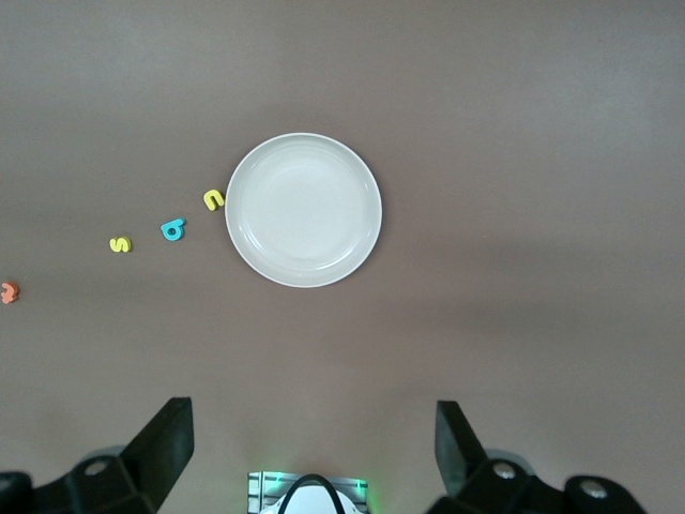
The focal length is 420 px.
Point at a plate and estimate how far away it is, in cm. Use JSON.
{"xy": [303, 197], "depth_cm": 54.1}
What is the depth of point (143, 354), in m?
0.616
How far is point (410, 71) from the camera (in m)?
0.500
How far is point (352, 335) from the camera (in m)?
0.604
